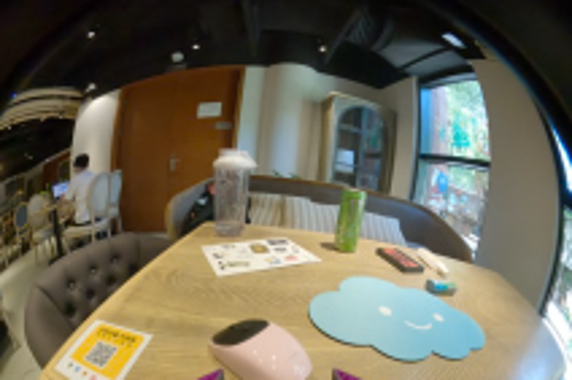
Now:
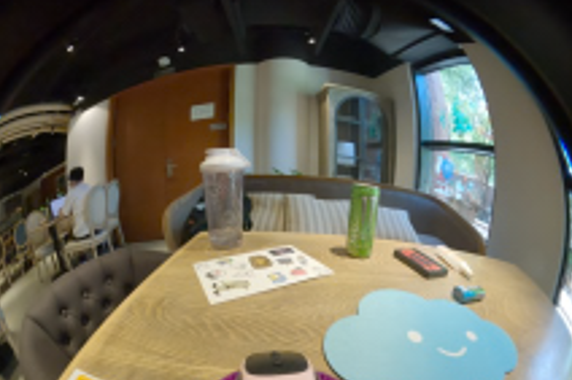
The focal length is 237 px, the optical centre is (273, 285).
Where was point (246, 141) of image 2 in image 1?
[249, 142]
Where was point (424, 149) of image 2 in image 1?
[422, 162]
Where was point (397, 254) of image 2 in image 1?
[380, 252]
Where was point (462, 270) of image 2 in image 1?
[440, 270]
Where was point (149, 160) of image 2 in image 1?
[153, 153]
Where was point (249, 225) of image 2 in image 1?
[248, 220]
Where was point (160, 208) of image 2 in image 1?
[161, 201]
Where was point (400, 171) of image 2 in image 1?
[396, 181]
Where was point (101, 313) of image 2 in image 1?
[106, 290]
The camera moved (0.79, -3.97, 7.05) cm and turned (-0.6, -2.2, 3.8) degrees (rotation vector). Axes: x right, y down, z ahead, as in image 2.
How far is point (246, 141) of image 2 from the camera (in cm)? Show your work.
Same point in image 1: (249, 142)
Lens distortion: too large to triangulate
Depth by eye ≈ 251.3 cm
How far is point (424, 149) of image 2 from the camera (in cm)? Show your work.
Same point in image 1: (422, 162)
Lens distortion: too large to triangulate
Depth by eye ≈ 183.9 cm
